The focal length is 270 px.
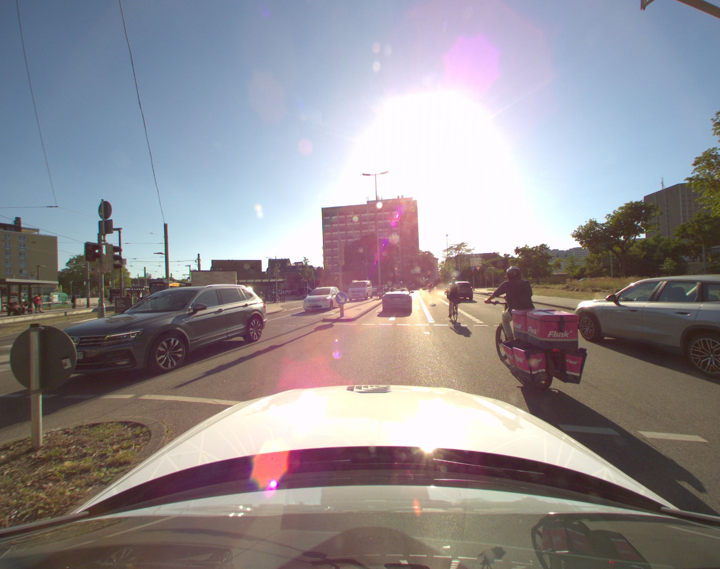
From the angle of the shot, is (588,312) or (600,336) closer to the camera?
(600,336)

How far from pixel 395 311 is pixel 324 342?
7995 millimetres

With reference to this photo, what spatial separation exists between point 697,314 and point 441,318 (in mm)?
7573

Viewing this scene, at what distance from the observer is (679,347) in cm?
468

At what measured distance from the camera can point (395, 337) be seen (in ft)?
25.4

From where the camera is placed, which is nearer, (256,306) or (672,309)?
(672,309)

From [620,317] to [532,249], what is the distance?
84.7 meters

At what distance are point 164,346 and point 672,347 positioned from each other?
934 cm

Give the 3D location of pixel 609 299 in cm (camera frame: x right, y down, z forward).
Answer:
(581, 39, 641)

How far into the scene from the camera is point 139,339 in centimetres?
476

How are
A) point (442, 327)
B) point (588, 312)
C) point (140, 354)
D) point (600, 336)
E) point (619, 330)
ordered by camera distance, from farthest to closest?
point (442, 327) → point (588, 312) → point (600, 336) → point (619, 330) → point (140, 354)

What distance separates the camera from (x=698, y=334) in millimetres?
4365

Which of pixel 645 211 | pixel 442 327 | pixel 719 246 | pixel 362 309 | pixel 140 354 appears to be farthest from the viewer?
pixel 719 246

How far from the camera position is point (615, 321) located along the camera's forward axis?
6.10 meters

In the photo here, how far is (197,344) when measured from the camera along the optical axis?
576cm

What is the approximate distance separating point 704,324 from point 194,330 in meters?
9.13

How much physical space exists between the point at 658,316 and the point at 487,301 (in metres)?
3.24

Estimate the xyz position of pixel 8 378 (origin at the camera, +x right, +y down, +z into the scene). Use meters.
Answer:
(-7.15, 1.89, 5.40)

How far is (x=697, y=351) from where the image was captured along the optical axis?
4.43 meters

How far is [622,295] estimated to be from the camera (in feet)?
19.4

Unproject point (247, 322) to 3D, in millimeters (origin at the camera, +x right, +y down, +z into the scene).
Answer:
(-3254, 1069, 7460)

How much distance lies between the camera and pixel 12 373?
5.74 metres

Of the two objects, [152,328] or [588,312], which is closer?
[152,328]
